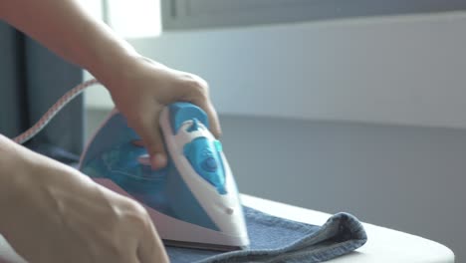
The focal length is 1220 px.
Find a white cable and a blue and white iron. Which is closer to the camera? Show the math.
White cable: at (54, 112), depth ~ 143.8 cm
Blue and white iron: at (173, 186), depth ~ 117.1 cm
Compare the depths: 117.1 < 143.8
Answer: blue and white iron
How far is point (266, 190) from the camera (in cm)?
174.6
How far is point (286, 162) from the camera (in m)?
1.696
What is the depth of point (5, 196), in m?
0.860
